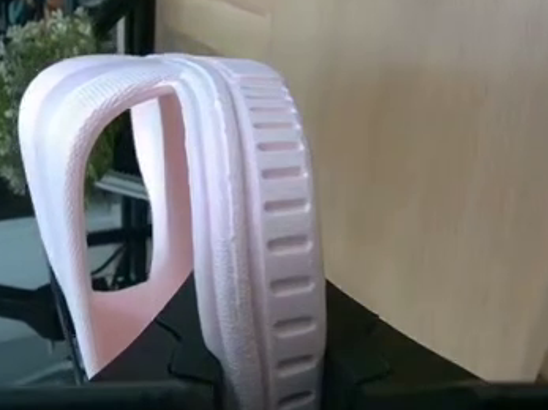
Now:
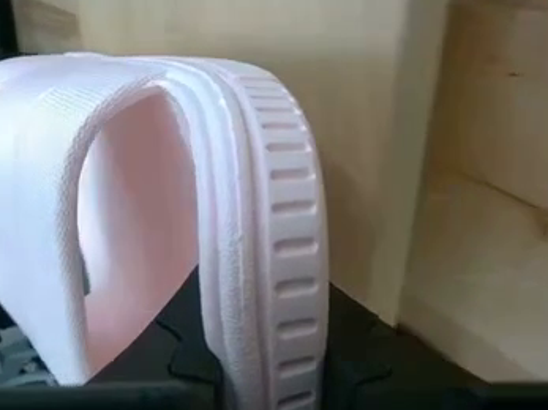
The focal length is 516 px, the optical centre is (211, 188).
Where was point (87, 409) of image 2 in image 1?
on the gripper
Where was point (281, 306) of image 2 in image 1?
moved
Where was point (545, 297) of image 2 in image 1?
out of view
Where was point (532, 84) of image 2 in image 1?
out of view
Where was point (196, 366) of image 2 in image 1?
on the gripper
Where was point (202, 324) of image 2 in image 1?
on the gripper
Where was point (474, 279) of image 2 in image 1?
out of view
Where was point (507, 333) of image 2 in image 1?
out of view
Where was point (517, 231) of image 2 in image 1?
out of view
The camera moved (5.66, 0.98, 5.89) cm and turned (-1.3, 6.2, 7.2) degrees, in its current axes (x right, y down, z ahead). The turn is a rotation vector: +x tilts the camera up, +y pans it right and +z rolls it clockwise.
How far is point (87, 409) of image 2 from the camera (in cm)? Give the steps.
Same point in image 1: it moves with the camera, so can't triangulate
Estimated depth ≈ 3.4 cm
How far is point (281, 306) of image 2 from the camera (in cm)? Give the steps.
Same point in image 1: it moved, so can't triangulate
Estimated depth ≈ 7.2 cm
